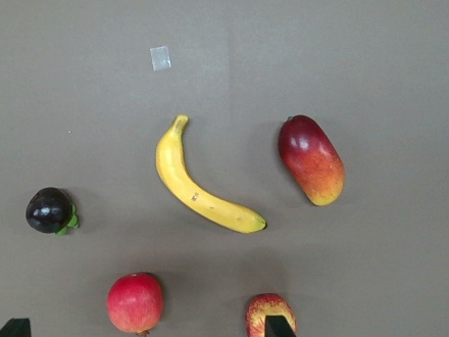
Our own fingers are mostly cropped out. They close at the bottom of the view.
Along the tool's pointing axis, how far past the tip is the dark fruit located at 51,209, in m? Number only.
0.356
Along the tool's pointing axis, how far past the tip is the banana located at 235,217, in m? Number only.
0.353
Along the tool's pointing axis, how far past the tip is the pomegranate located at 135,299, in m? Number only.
0.341
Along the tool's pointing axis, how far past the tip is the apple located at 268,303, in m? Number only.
0.353
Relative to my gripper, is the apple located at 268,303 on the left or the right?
right
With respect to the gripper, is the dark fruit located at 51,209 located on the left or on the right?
left
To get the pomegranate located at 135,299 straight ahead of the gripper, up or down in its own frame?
down
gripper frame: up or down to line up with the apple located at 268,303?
down
